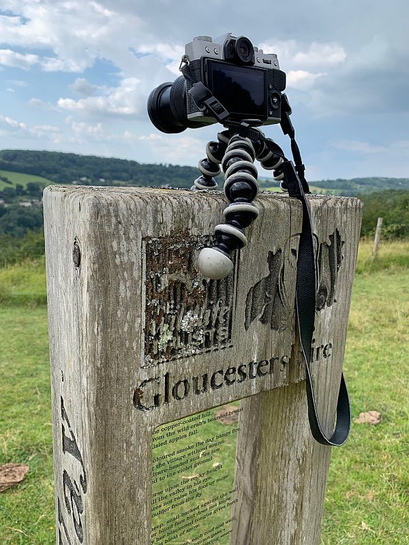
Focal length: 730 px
- The camera lens located at [170, 107]: how wide? Tell me briefly.
- 5.1 centimeters, roughly.
- Say the depth of the camera lens located at [170, 107]. Tell me briefly.
- About 71.7 centimeters.
- What distance separates the camera strap loop from the camera? Tell me briefly.
- Roughly 71.9 centimeters.
- How long is the camera rear screen from one end to the other? Tell me briefly.
- Best guess, 6.9 centimeters.
